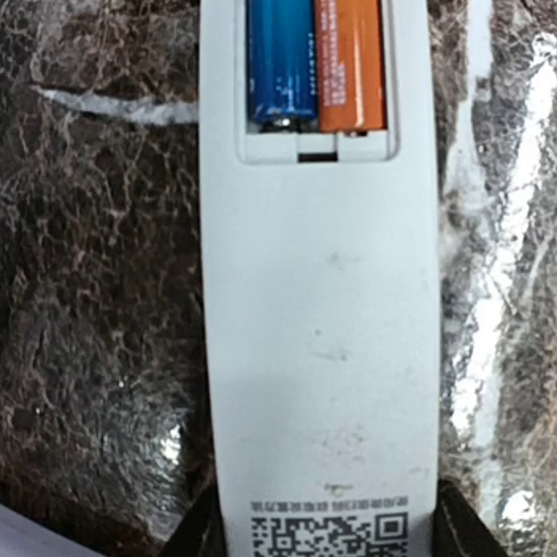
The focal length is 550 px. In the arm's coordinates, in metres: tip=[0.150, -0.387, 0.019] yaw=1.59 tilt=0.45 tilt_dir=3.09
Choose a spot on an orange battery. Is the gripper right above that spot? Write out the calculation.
Orange battery: pixel (348, 11)
Going straight down, the gripper lands at: (331, 507)
Offset right in the picture ≈ 0.004 m
Offset up in the picture ≈ 0.085 m
Picture right, in the arm's axes = (cos(yaw), sin(yaw)) = (cos(1.59), sin(1.59)) = (-0.019, 1.000)
Picture up, in the arm's axes = (-sin(yaw), cos(yaw)) = (-1.000, -0.019)
Move = offset right × picture right + offset up × picture up = 0.004 × (-0.019, 1.000) + 0.085 × (-1.000, -0.019) = (-0.085, 0.002) m
Target = tip + move = (0.150, -0.387) + (-0.085, 0.002) = (0.065, -0.385) m
Distance to move = √((-0.085)² + 0.002²) = 0.085 m
Lined up (within 0.02 m)? 0.085 ≥ 0.02, so no
